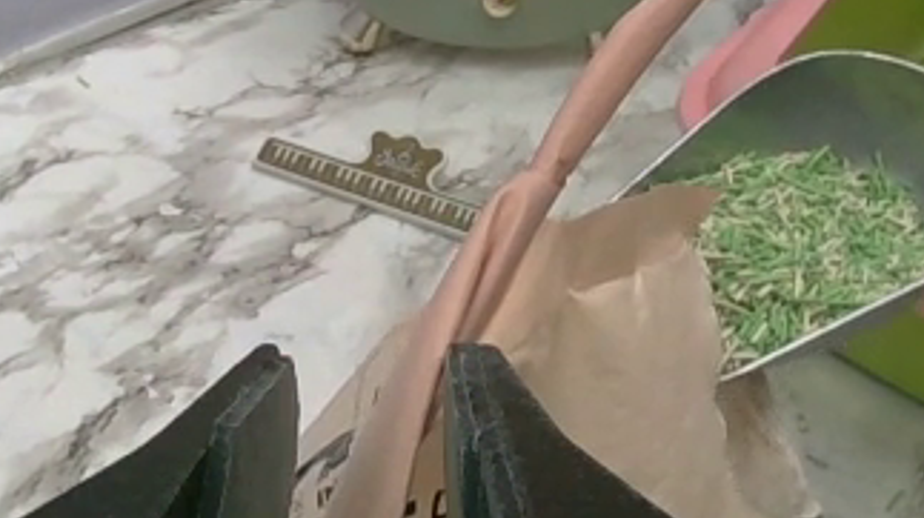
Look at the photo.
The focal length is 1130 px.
How far to go forward till I'm level with the silver scoop at pixel 873,107? Use a full sentence.
Moving straight along its axis, the tool tip reaches the level of the silver scoop at pixel 873,107 after 16.0 cm.
Compute the lateral displacement of the silver scoop at pixel 873,107 from the center of the fingertips. Use a full sentence.
Relative to the jaws, the side-to-side position of the silver scoop at pixel 873,107 is 14.4 cm to the right.
